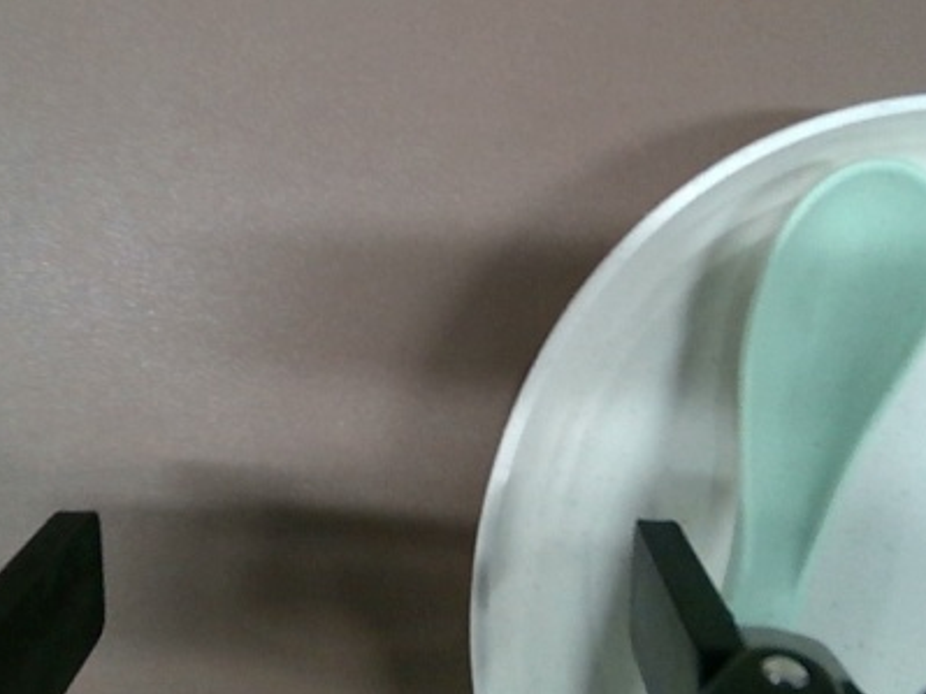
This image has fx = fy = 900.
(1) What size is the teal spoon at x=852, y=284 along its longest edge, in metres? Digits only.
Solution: 0.083
